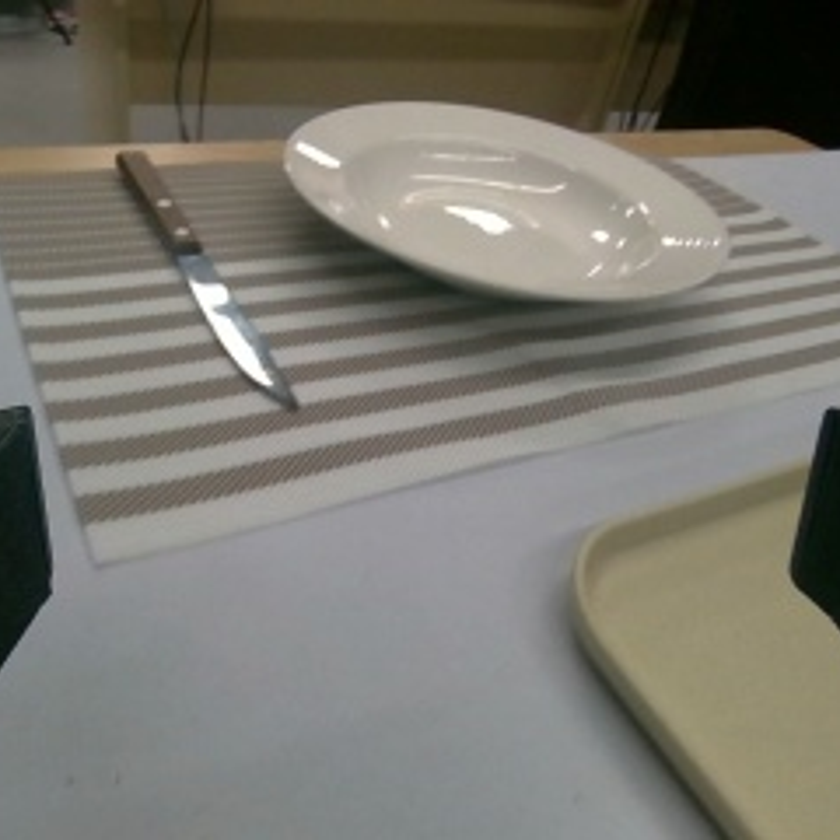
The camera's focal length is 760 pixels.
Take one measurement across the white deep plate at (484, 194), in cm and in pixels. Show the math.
Physical span ≈ 20.6 cm
Edges: (284, 160), (727, 248)
Span in pixels = √((727 - 284)² + (248 - 160)²) = 452 px
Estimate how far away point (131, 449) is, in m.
0.24
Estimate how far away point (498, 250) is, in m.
0.37
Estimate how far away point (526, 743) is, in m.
0.18
